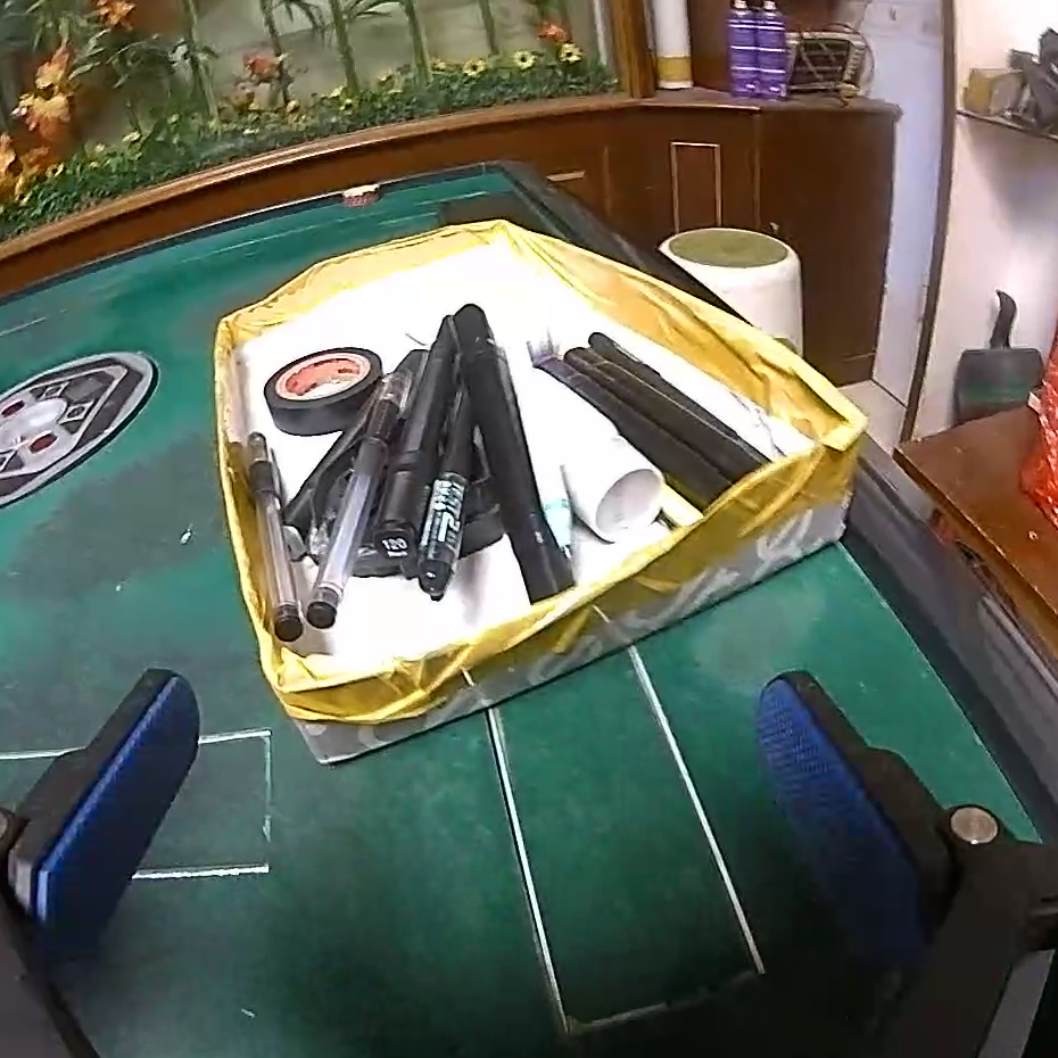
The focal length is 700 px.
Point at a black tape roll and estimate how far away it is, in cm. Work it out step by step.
Pixel: (321, 393)
Edge pixels: (268, 406), (381, 378)
Span in the image = sqrt((381 - 268)^2 + (406 - 378)^2) = 116 px
Actual span: about 5.6 cm
Depth = focal length * actual span / span in the image = 700 * 5.6 / 116 = 33.8 cm
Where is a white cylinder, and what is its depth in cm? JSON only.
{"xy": [751, 270], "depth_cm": 109.7}
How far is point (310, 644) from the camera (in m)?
0.207
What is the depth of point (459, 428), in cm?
23.5
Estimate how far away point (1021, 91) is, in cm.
73.9
